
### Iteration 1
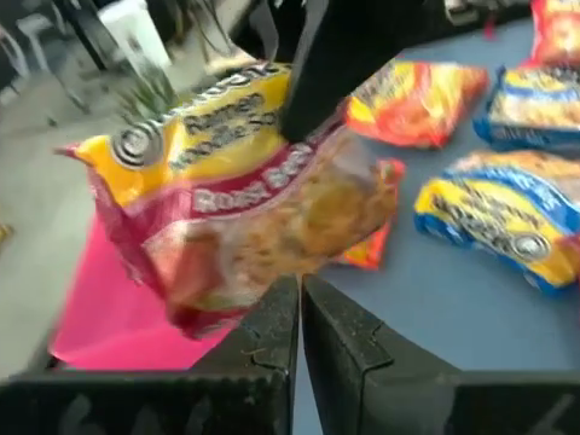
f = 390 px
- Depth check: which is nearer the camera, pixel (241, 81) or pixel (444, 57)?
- Pixel (241, 81)
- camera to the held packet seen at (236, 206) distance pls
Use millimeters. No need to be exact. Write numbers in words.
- One hundred fifty-one millimetres

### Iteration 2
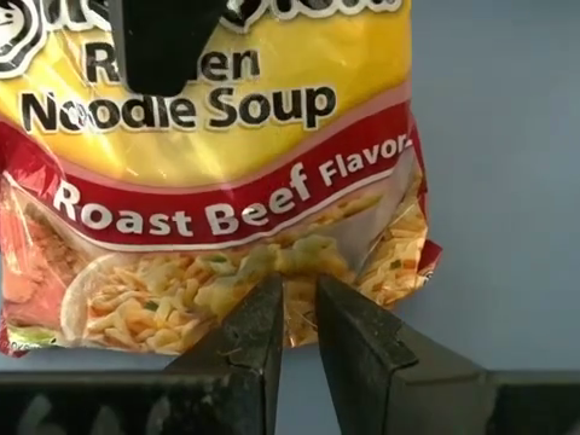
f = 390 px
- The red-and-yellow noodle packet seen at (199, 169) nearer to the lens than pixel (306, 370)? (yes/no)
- Yes
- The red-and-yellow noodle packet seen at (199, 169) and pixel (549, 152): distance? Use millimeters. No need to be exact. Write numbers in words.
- One hundred eighteen millimetres
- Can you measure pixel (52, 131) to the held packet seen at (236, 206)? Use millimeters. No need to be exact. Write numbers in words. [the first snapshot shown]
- Four thousand one hundred seventy-five millimetres

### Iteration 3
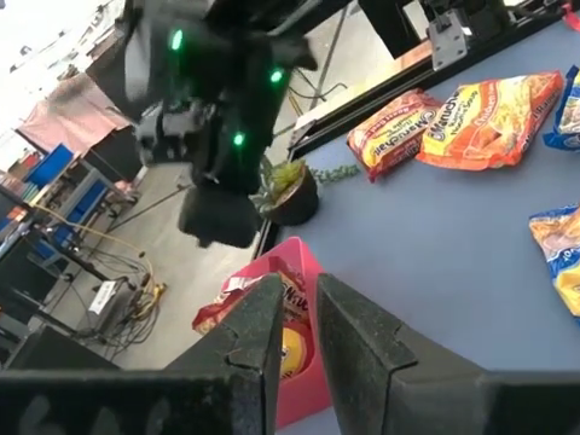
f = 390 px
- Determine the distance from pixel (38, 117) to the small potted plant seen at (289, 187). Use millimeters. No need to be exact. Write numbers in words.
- Five thousand two hundred fifty-two millimetres
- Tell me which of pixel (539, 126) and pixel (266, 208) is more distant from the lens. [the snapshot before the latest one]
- Pixel (539, 126)
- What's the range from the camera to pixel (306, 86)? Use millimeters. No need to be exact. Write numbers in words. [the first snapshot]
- One hundred sixty-four millimetres

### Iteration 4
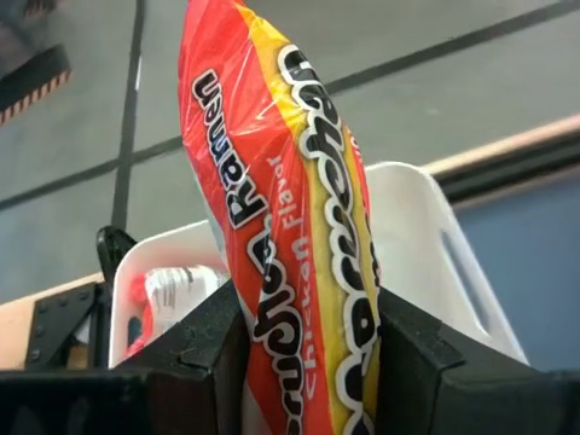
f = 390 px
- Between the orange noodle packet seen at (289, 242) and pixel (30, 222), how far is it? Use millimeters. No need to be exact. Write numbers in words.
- One thousand nine hundred seventy-five millimetres
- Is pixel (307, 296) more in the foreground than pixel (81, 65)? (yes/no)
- Yes
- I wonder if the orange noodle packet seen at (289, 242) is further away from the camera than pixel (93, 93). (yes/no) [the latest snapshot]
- No

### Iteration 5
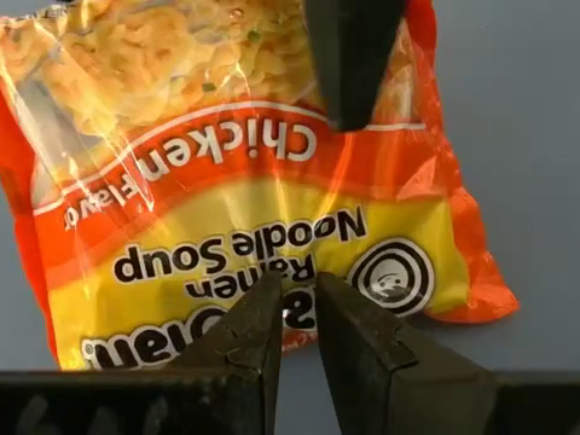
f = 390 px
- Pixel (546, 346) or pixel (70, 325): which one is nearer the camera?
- Pixel (70, 325)
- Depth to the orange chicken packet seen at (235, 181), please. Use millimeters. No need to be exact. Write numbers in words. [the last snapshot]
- Ninety millimetres
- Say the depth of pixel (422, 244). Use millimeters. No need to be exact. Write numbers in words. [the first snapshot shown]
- Three hundred eighteen millimetres
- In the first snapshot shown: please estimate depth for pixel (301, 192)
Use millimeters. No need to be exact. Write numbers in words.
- One hundred sixty-six millimetres
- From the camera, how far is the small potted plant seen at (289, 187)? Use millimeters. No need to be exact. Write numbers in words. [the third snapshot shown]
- Five hundred sixty-nine millimetres
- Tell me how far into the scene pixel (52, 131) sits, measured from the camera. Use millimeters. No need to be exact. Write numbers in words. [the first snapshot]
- Three thousand five hundred seventy-one millimetres
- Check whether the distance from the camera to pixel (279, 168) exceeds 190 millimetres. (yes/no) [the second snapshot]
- No
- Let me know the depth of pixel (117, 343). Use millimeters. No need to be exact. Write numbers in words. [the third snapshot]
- Two thousand eight hundred twenty millimetres
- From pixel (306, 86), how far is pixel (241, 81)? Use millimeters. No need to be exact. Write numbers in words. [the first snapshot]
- Twenty-seven millimetres
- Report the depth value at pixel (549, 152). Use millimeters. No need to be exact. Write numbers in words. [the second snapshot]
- One hundred thirty-seven millimetres
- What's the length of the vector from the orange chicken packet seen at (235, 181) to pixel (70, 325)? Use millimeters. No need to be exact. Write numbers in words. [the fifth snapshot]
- Fifty-two millimetres
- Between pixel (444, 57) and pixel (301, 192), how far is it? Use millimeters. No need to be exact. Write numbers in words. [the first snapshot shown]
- Four hundred fifty millimetres
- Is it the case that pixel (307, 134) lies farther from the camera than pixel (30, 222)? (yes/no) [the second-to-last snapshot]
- No
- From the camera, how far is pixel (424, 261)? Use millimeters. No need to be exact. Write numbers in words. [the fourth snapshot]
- Two hundred eighteen millimetres
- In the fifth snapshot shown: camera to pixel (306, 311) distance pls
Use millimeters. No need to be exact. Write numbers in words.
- Ninety-seven millimetres
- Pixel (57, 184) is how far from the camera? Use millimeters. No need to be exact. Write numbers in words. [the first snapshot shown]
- Two thousand seven hundred thirty-six millimetres
